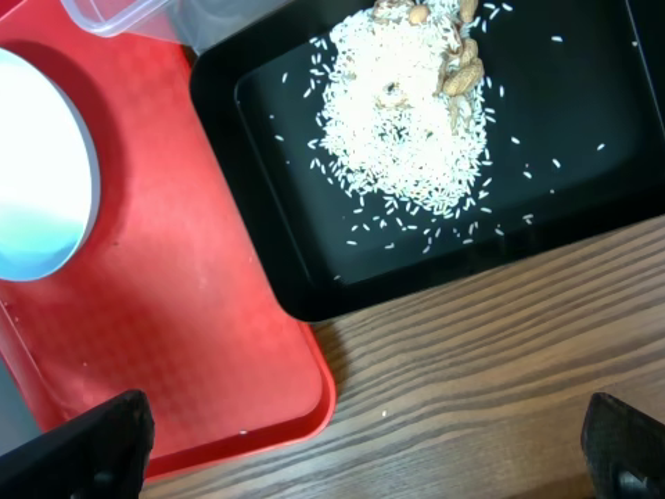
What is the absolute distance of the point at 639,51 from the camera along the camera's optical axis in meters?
0.243

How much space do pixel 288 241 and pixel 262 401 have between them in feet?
0.463

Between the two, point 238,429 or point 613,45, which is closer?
point 613,45

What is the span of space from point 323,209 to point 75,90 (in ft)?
0.715

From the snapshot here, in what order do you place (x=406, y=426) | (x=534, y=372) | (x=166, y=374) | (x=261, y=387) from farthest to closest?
(x=166, y=374) > (x=261, y=387) > (x=406, y=426) > (x=534, y=372)

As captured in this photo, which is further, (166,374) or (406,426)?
(166,374)

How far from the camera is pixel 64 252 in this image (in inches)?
15.05

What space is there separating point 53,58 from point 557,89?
368 mm

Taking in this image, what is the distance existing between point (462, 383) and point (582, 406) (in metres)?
0.084

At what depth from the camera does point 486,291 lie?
0.994 ft

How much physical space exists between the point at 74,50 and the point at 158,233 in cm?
15.0

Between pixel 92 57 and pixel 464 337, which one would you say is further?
pixel 92 57

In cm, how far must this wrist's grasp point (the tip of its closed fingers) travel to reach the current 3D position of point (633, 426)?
5.0

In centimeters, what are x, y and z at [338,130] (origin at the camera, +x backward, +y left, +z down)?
(-30.5, -0.5, -8.0)

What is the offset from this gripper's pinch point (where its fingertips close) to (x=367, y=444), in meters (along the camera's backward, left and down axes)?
(-0.263, -0.022, 0.121)

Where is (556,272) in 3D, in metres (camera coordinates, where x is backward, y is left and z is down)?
(-0.286, -0.148, 0.015)

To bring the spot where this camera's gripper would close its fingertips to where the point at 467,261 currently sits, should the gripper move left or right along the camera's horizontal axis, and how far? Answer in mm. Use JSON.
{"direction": "right", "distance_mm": 82}

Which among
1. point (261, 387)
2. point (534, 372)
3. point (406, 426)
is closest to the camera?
point (534, 372)

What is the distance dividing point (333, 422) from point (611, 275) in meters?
0.234

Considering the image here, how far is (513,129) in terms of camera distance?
27.2 centimetres

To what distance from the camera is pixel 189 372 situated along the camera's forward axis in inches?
15.41

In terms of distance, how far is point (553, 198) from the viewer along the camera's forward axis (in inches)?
10.82

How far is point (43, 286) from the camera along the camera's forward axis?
416 mm

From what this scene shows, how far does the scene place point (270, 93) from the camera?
0.314 metres

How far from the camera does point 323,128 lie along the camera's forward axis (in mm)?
309

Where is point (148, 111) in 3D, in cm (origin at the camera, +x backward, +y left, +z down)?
(-34.7, 13.6, -10.3)

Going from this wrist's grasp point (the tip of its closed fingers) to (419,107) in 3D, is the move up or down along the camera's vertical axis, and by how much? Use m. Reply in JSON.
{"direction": "up", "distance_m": 0.125}
